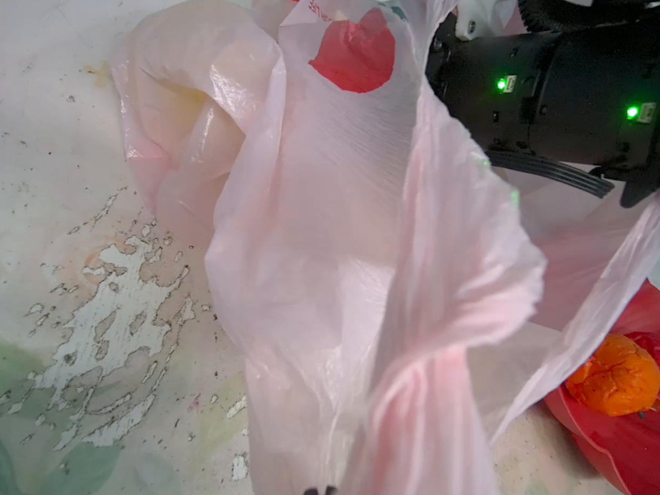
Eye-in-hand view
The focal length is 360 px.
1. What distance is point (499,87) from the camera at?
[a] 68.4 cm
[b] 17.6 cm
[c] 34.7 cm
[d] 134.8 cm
b
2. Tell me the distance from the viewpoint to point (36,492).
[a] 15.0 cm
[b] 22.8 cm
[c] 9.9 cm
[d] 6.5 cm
a
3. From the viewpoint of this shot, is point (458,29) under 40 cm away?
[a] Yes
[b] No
a
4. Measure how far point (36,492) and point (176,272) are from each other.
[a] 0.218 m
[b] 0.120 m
b
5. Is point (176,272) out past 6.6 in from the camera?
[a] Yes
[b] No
a
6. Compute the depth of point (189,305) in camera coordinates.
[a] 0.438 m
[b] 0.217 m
b
